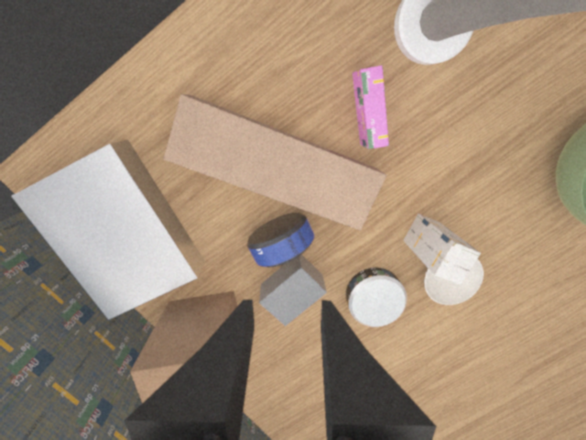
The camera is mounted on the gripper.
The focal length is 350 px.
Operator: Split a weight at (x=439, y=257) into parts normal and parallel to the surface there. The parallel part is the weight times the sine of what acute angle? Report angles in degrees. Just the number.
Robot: 89
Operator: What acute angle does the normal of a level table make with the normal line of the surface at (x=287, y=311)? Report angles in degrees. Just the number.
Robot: 0
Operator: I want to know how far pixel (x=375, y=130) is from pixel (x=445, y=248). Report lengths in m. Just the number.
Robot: 0.160
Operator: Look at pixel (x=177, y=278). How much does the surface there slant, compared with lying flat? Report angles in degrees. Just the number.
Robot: 0
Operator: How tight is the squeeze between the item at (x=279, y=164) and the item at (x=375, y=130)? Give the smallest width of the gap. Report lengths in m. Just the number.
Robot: 0.020
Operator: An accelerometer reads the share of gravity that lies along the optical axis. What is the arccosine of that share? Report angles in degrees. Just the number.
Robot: 19
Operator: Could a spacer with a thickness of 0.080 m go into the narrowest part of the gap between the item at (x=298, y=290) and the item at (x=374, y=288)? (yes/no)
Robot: No.
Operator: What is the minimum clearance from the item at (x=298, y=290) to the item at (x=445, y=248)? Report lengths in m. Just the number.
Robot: 0.128
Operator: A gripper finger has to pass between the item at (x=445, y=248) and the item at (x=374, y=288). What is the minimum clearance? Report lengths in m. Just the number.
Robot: 0.049
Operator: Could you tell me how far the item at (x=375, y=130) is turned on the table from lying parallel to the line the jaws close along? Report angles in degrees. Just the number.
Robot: 80
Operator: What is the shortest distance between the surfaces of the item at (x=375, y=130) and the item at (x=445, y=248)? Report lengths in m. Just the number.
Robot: 0.120
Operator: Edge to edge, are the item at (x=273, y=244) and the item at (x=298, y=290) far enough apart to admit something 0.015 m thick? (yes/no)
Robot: Yes.
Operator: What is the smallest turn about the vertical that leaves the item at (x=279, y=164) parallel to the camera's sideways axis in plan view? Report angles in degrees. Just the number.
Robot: 21
